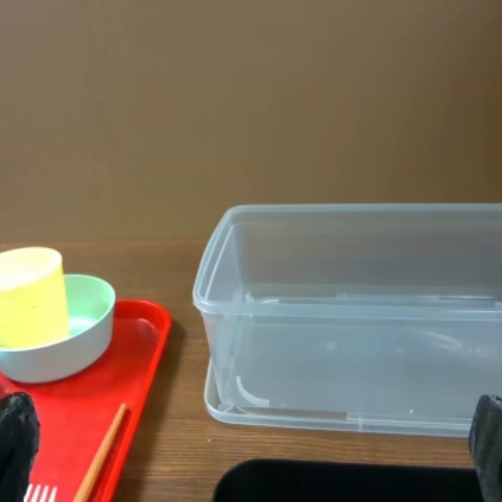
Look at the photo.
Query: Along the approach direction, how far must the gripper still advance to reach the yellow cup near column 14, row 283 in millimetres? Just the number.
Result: 252
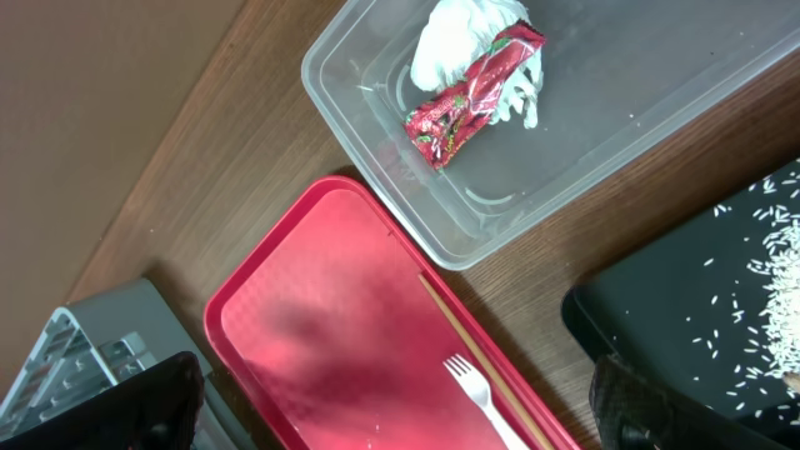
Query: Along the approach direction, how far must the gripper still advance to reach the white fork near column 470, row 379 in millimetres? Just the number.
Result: 214
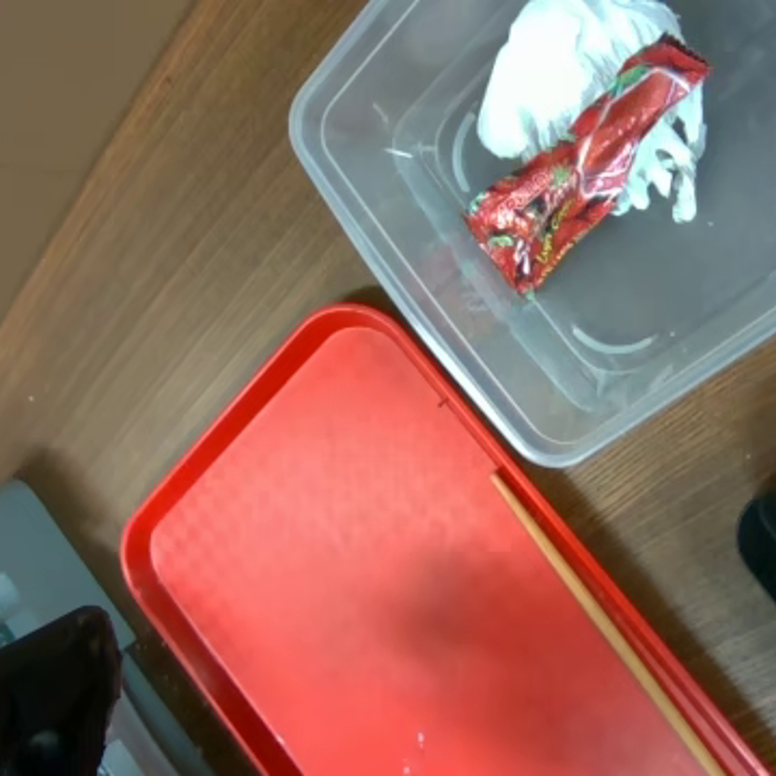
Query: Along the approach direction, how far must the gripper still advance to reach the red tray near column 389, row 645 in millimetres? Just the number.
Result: 257
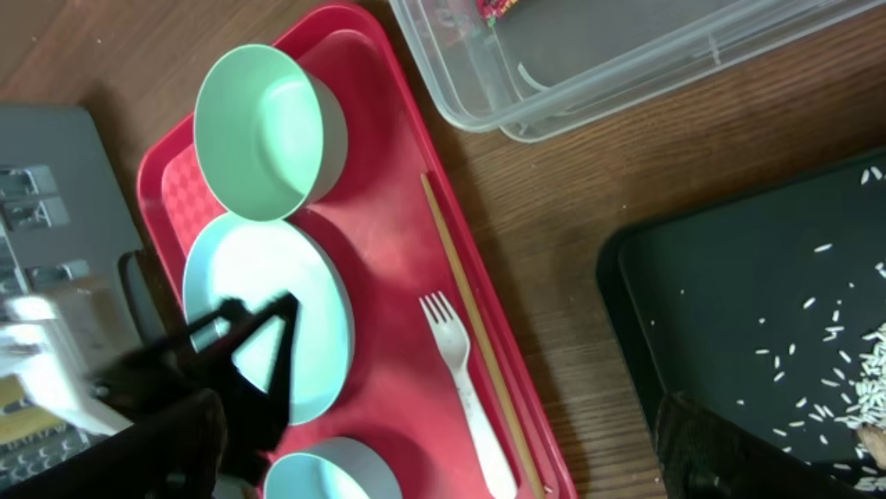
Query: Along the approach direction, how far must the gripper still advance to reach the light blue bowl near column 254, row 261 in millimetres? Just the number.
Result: 272
